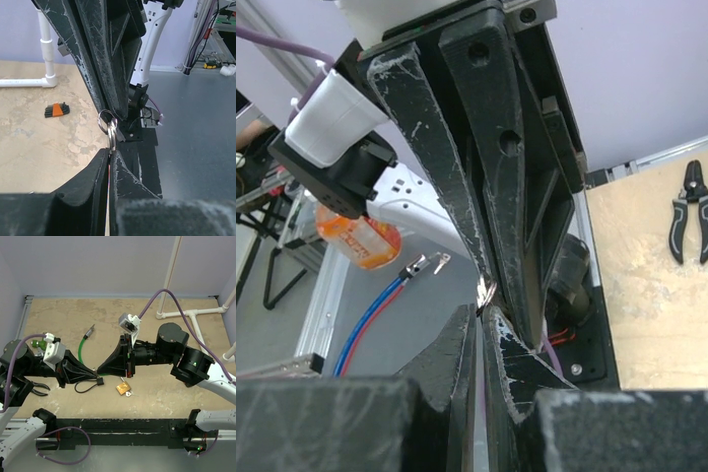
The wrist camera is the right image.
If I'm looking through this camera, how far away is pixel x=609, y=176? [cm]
75
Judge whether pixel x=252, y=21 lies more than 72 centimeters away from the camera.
No
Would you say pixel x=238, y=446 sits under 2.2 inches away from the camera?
Yes
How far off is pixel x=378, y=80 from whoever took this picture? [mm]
161
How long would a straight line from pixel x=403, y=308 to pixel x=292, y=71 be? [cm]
40
